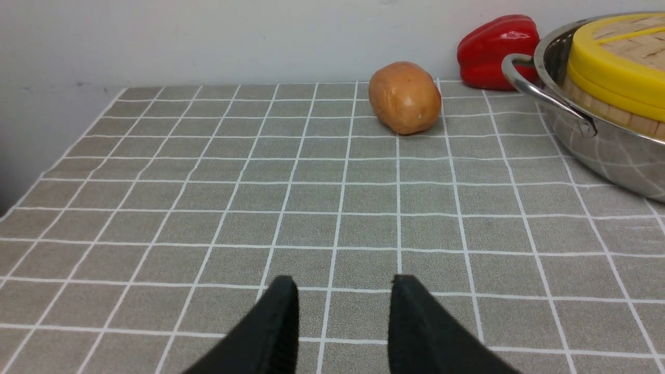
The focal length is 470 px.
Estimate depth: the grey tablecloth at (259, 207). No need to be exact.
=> 39 cm
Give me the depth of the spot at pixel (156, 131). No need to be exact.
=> 51 cm
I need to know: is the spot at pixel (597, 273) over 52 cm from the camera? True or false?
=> false
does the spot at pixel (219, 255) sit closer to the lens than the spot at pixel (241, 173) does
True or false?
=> true
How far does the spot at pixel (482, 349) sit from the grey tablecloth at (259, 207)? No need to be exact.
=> 32 cm
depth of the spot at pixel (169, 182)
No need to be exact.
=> 43 cm
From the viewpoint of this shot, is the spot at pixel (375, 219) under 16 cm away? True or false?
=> false
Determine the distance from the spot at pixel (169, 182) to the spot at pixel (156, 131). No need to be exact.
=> 10 cm
